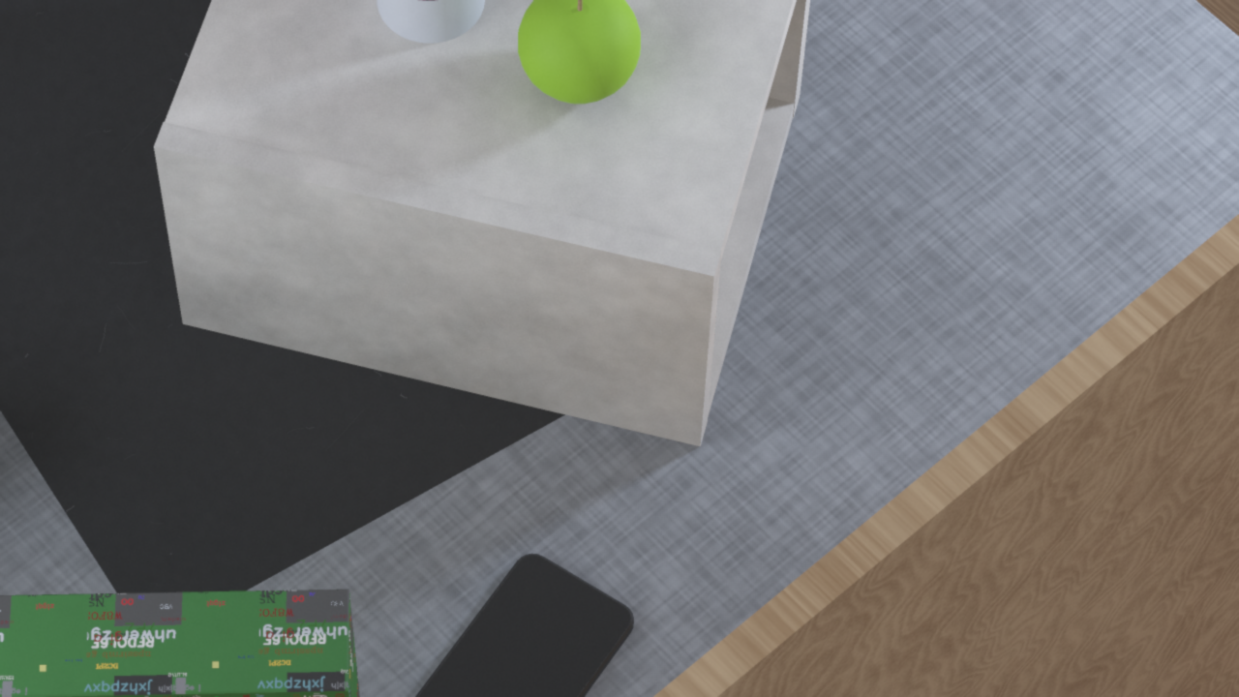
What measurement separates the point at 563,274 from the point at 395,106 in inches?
5.13

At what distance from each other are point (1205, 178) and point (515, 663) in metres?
0.527

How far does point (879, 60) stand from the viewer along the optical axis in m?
2.256

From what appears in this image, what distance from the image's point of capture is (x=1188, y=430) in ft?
6.586

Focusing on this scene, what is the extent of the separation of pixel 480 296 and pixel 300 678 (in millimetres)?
355

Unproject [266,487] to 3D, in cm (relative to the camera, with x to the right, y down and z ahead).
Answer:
(-20.1, 7.9, 209.9)

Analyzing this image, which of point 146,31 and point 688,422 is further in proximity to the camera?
point 146,31

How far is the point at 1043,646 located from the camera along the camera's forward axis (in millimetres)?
2109

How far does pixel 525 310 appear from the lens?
6.681 feet

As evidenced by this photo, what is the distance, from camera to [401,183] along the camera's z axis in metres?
1.980

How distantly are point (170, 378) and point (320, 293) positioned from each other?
0.383 ft

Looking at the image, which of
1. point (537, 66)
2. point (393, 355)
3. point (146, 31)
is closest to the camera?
point (537, 66)

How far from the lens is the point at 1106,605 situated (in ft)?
7.052

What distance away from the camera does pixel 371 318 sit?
2.088 m

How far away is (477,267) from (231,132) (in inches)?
5.99

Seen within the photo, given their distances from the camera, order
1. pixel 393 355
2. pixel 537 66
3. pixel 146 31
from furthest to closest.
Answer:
pixel 146 31 → pixel 393 355 → pixel 537 66

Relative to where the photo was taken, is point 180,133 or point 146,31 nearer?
point 180,133

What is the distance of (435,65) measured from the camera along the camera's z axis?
6.626 ft

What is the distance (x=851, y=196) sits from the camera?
7.238ft

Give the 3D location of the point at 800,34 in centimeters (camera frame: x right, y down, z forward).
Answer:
(10.6, -18.4, 215.6)

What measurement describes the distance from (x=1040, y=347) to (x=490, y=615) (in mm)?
367

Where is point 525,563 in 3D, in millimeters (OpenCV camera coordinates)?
(-53, 121, 2069)
